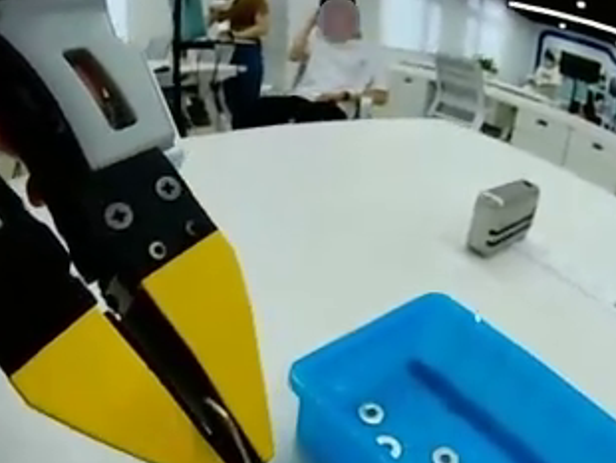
Estimate how far from the lens the spot at 527,392 is. A rough figure will do.
Answer:
8 inches
Give me the depth of the table located at 420,237. A rough figure will do.
Answer:
18 inches
Tell me the distance between the camera and the spot at 136,175. A rough figure will do.
Answer:
3 inches
From the camera, how far is the spot at 607,157? A rough figure will do.
Answer:
74 inches
I'd like to know which is nearer the camera: the spot at 495,18 or the spot at 420,261.
Answer:
The spot at 420,261
Let me know whether the spot at 332,279 is farther from the camera than 34 inches. (Y/N)
Answer:
N
